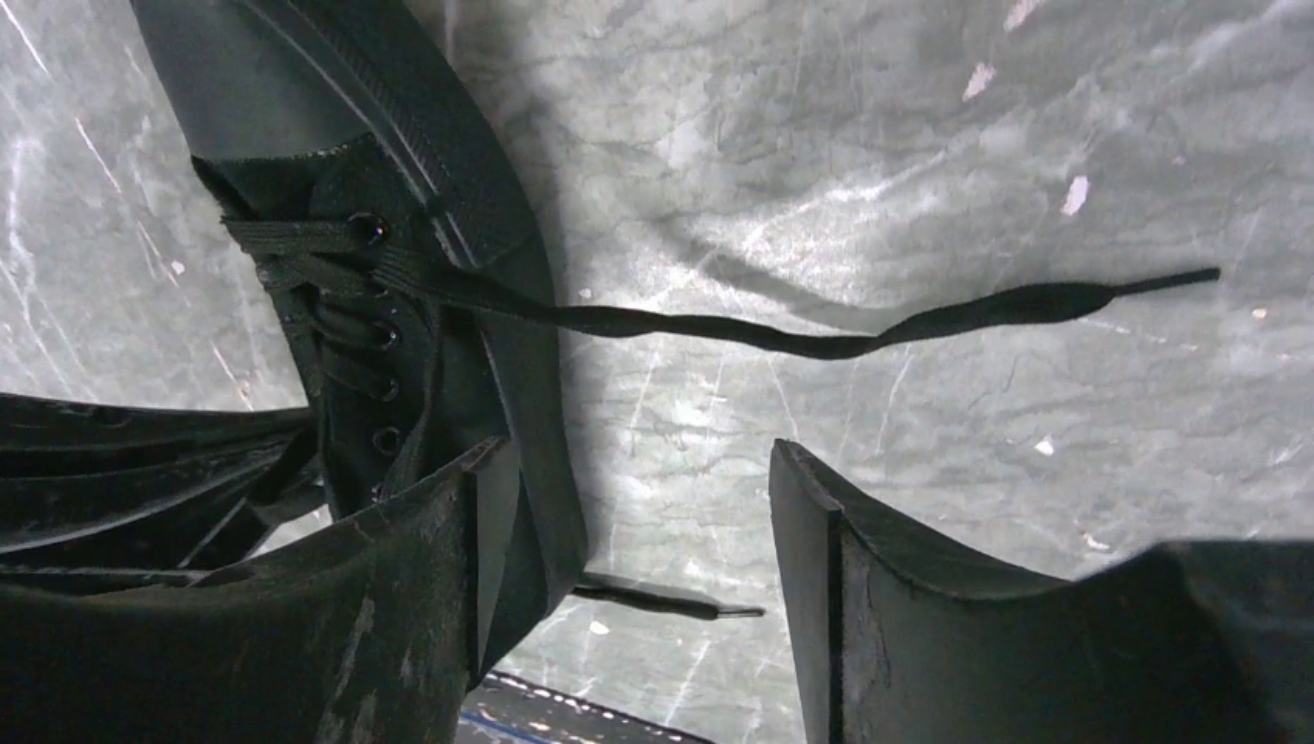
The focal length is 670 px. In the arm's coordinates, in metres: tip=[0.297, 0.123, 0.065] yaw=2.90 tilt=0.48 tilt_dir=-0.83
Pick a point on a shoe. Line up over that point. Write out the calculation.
Shoe: pixel (389, 309)
Where the gripper would land: (729, 329)
Offset right in the picture ~ -0.084 m
Offset up in the picture ~ 0.010 m
Picture right, in the arm's axes = (cos(yaw), sin(yaw)) = (cos(2.90), sin(2.90)) = (-0.971, 0.239)
Picture up, in the arm's axes = (-sin(yaw), cos(yaw)) = (-0.239, -0.971)
Move = offset right * picture right + offset up * picture up = -0.084 * (-0.971, 0.239) + 0.010 * (-0.239, -0.971) = (0.079, -0.030) m
Target = tip + move = (0.297, 0.123) + (0.079, -0.030) = (0.376, 0.093) m
Length of the move = sqrt(0.079**2 + (-0.030)**2) = 0.085 m
Lined up to begin with (within 0.02 m)? 0.085 >= 0.02, so no
